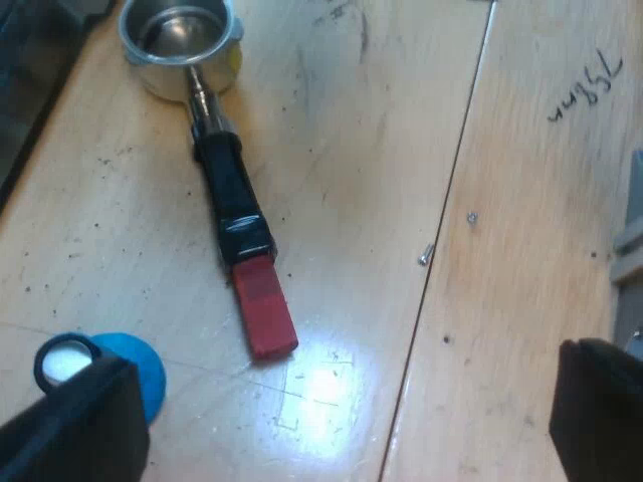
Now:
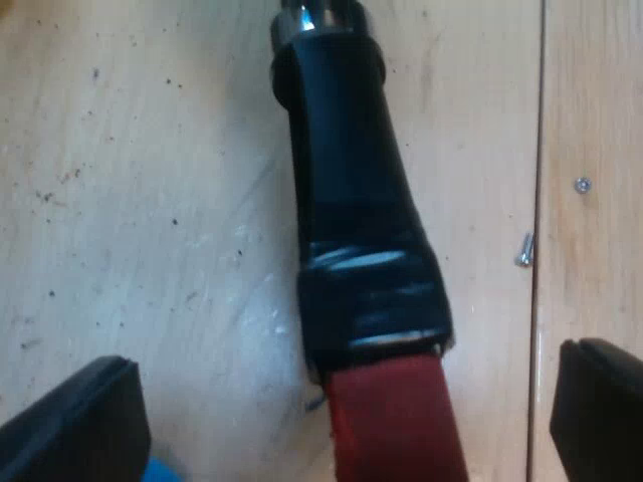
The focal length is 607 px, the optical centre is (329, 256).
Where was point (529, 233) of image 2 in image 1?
[431, 243]
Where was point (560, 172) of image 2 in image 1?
[459, 207]
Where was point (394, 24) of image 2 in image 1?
[365, 90]
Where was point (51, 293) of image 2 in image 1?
[96, 225]
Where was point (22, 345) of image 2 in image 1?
[69, 256]
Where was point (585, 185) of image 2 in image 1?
[474, 217]
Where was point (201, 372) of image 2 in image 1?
[188, 295]
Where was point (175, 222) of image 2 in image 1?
[189, 194]
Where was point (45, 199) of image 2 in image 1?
[104, 163]
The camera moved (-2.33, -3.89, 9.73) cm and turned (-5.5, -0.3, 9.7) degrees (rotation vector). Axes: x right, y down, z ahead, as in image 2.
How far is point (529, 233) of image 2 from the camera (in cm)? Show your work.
Same point in image 1: (431, 243)
Lens distortion: small
Without the rotation = (431, 243) rotated by (5.5, 0.3, -9.7) degrees = (426, 167)
Shift in x = 426 - 529 = -103 px
Pixels from centre = 426 - 329 = 97 px
Depth = (focal length * move right - pixels from centre * move ahead) / shift = (607 * (-2.33) - 97 * 9.73) / (-103) = (-1414.31 - 943.81) / (-103) = -2358.12 / (-103) = 22.9 cm
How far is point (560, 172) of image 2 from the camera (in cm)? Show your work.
Same point in image 1: (459, 207)
Lens distortion: small
Without the rotation = (459, 207) rotated by (5.5, 0.3, -9.7) degrees = (449, 126)
Shift in x = 449 - 560 = -111 px
Pixels from centre = 449 - 329 = 120 px
Depth = (focal length * move right - pixels from centre * move ahead) / shift = (607 * (-2.33) - 120 * 9.73) / (-111) = (-1414.31 - 1167.6) / (-111) = -2581.91 / (-111) = 23.3 cm
